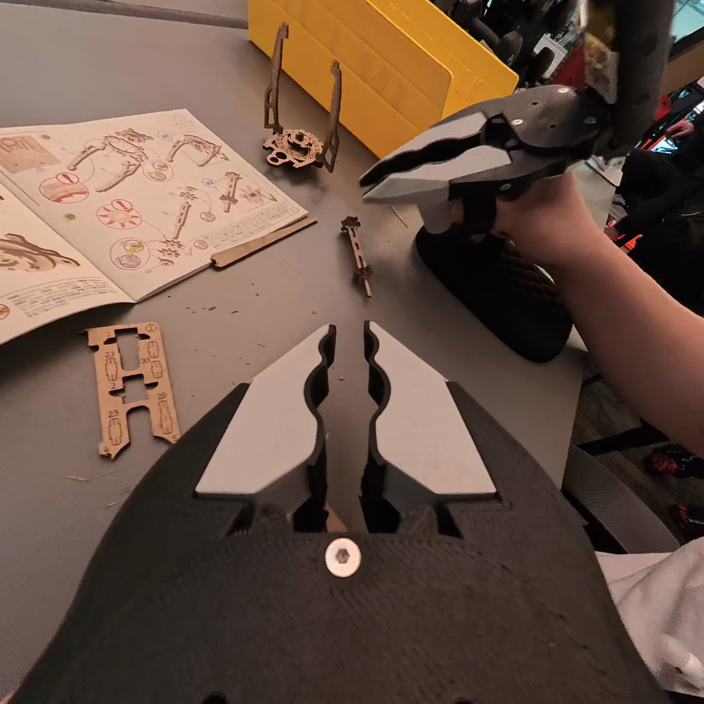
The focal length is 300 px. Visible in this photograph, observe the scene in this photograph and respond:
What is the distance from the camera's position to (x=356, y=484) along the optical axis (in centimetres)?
16.4

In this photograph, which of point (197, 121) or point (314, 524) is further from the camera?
point (197, 121)

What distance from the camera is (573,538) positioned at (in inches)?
2.20

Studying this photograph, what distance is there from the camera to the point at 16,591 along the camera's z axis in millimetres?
102

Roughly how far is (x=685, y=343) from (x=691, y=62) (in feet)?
3.305

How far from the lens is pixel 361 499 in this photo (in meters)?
0.161

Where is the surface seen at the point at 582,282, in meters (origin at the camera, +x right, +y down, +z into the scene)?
(0.210, -0.063, 0.269)

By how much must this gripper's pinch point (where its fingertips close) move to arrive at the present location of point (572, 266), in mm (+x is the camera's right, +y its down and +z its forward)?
(196, -62, 109)

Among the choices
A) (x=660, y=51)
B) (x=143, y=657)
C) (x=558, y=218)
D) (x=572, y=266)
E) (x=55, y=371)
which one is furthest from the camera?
(x=572, y=266)

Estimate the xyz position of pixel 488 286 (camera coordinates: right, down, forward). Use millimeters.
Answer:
(127, -61, 275)

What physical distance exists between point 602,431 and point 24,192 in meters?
1.916

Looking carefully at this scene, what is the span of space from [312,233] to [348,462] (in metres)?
0.183

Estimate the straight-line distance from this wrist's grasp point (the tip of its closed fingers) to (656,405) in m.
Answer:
0.319

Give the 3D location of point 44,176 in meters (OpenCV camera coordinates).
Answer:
(-0.184, -0.105, 0.177)

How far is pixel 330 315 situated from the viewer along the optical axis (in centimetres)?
21.4

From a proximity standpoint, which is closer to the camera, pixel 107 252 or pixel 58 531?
pixel 58 531

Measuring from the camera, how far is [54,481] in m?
0.119

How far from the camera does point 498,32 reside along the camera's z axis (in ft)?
2.378

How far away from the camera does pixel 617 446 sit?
58.3 centimetres

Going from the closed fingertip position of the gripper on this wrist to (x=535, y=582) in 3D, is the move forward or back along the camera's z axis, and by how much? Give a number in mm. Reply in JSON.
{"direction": "back", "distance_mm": 103}

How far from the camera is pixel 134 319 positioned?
0.161 metres

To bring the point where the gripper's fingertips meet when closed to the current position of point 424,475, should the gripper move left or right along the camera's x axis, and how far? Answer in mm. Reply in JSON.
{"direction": "right", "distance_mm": 17}

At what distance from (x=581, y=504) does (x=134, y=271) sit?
0.507 m

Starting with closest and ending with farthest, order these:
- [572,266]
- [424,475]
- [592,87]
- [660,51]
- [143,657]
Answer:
1. [143,657]
2. [424,475]
3. [660,51]
4. [592,87]
5. [572,266]

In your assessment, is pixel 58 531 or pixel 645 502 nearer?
pixel 58 531

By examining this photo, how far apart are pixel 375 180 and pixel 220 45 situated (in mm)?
287

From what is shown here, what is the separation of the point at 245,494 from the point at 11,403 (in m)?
0.136
